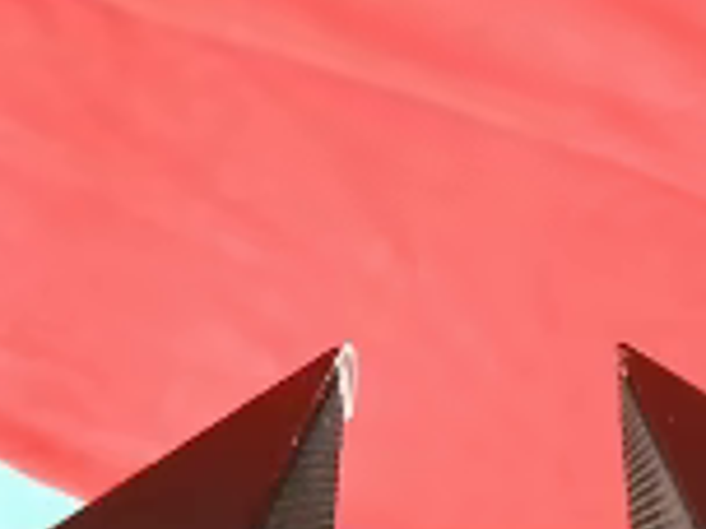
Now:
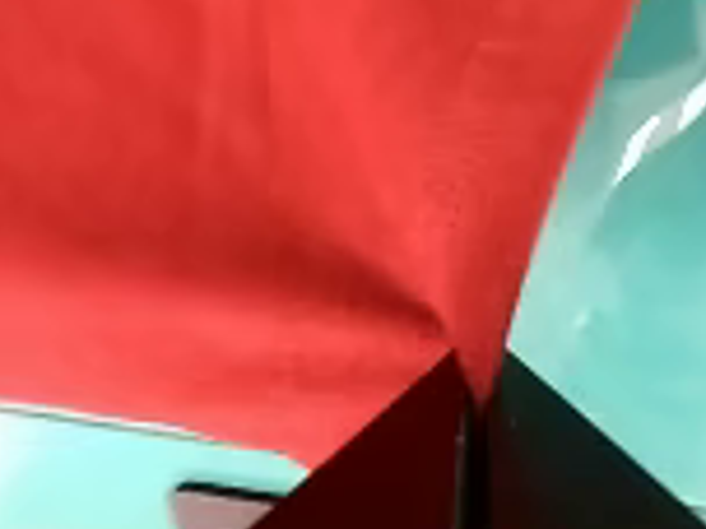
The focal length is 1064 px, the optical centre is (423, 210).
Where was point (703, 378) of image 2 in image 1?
out of view
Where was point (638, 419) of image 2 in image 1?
out of view
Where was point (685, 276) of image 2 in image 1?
out of view
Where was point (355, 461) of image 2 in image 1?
on the gripper
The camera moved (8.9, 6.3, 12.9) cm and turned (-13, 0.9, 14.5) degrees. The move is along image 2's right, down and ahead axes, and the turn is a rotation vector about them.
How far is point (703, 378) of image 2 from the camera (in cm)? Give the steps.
Same point in image 1: out of view, so can't triangulate
Depth by eye ≈ 30.4 cm
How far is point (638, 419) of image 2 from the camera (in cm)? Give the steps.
Same point in image 1: out of view, so can't triangulate
Depth by eye ≈ 31.8 cm
